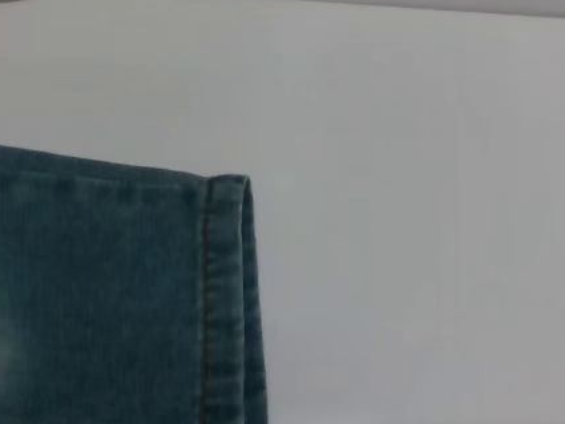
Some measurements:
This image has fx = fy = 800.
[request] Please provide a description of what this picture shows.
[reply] The picture shows part of a blue denim item, with a stitched seam and a hemmed edge, lying on a plain white surface.
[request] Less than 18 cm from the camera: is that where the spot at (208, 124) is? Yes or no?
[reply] no
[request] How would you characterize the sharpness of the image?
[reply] The image is somewhat soft and blurry.
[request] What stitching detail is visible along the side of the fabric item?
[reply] A line of brownish stitching runs along the seam near its right side.
